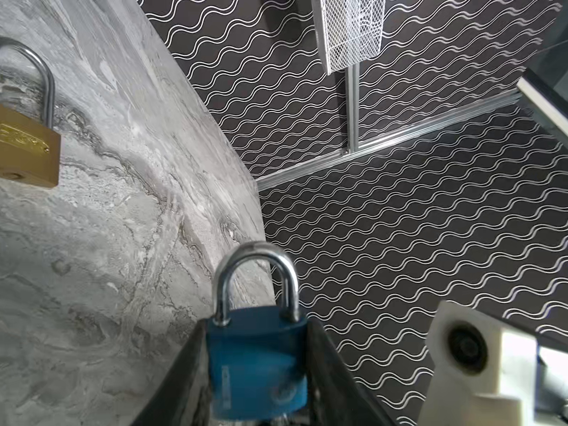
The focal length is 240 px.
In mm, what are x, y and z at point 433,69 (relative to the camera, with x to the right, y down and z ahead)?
(434, -394, 723)

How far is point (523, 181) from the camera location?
2.465ft

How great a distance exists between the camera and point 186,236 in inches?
14.36

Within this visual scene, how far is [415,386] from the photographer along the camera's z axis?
0.641 meters

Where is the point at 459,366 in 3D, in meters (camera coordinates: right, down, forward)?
(0.085, 0.070, 0.131)

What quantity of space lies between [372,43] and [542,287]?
0.675 metres

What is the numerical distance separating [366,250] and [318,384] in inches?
30.06

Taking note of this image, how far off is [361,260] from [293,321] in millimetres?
740

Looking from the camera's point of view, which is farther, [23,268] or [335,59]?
[335,59]

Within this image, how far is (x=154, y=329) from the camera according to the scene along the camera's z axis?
25.9cm

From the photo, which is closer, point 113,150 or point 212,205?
point 113,150

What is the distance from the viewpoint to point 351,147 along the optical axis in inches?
35.49

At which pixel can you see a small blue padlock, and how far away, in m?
(256, 364), 0.069 m

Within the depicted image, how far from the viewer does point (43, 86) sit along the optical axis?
0.630ft

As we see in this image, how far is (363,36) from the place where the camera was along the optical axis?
47.0 centimetres

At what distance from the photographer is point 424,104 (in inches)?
32.77

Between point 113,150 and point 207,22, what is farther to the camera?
point 207,22

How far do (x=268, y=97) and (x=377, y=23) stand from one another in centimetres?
30.9
